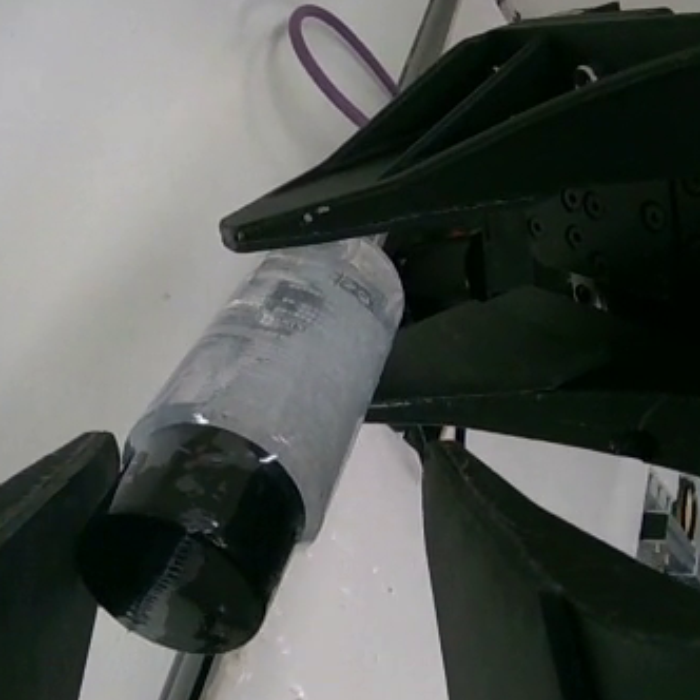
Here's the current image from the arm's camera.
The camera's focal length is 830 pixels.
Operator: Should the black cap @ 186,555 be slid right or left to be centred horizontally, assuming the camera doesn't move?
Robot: right
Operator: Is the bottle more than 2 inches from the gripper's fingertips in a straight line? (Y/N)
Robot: N
